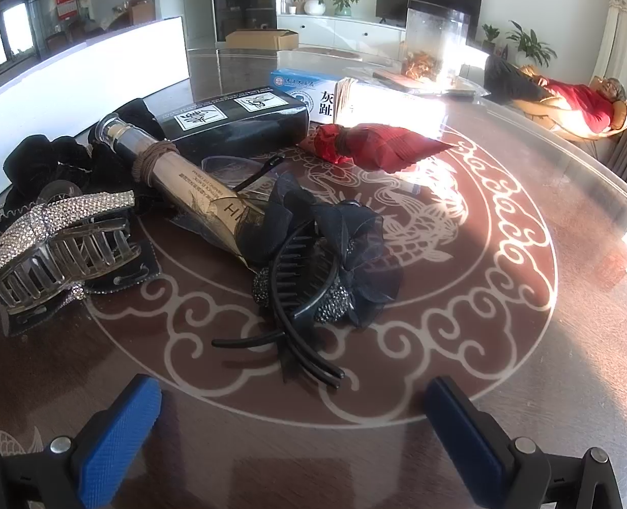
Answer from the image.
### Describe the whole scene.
A shiny brown table with a pale swirling pattern holds decorated black hair clips, a tube-shaped item, a black box and a crinkled red item. Two gripper fingers with blue pads come in from the bottom of the view. Behind the table is a bright living room with plants, a white cabinet and a person in red reclining.

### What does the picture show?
A gripper with blue pads reaches over a brown patterned table holding hair clips, boxes and other small items.

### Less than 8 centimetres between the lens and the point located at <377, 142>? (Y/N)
N

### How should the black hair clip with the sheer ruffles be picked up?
Gently by its hard plastic part, without crushing the ruffles.

